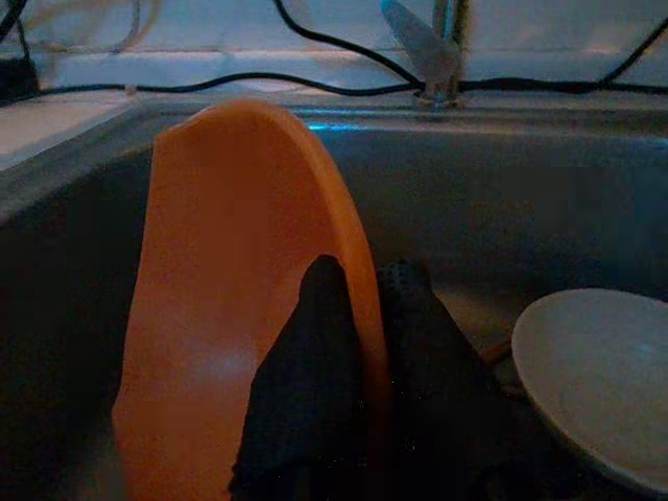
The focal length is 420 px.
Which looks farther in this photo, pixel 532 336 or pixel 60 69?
pixel 60 69

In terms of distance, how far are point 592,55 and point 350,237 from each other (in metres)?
0.414

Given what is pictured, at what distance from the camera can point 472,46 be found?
0.392 meters

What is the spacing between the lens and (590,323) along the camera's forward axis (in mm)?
318

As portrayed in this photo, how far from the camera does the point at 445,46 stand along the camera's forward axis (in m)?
0.323

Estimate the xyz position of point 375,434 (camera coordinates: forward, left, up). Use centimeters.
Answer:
(6.7, -0.7, -3.1)

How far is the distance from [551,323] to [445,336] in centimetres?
29.8

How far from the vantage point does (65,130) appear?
0.328 m

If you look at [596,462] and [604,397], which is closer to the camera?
[596,462]

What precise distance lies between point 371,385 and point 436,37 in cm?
32.3

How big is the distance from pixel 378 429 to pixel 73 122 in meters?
0.385

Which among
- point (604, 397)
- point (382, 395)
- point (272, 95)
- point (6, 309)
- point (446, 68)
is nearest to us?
point (382, 395)

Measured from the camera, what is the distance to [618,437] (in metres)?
0.252

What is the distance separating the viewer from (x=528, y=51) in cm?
38.7

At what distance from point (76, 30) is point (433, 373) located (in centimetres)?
50.5

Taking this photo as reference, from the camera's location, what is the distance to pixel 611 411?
0.876 feet

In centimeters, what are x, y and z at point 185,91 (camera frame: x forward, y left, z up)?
(42.9, 15.3, 15.7)

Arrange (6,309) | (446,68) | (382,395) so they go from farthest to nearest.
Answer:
1. (446,68)
2. (6,309)
3. (382,395)

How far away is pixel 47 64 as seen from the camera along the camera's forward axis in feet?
1.423

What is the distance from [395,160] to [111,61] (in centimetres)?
31.5

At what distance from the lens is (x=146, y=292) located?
218mm

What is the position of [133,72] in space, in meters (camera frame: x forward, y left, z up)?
(0.430, 0.208, 0.177)

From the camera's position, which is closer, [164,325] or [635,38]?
[164,325]
